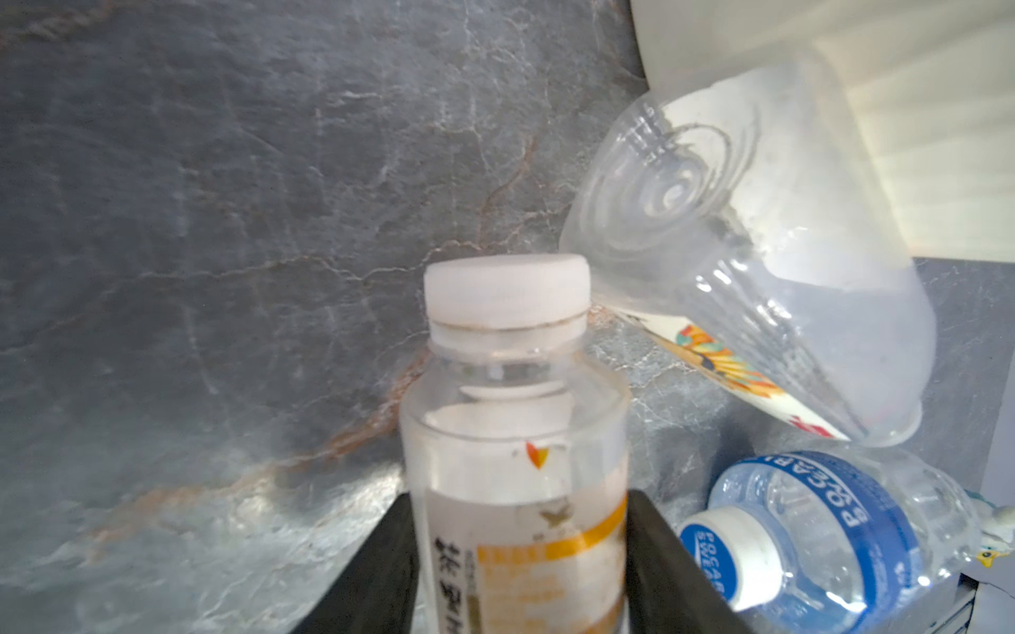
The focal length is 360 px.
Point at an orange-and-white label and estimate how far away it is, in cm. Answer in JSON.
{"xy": [526, 562], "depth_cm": 6.6}
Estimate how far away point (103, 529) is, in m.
0.09
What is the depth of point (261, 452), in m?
0.10
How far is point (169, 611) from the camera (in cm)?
9.5
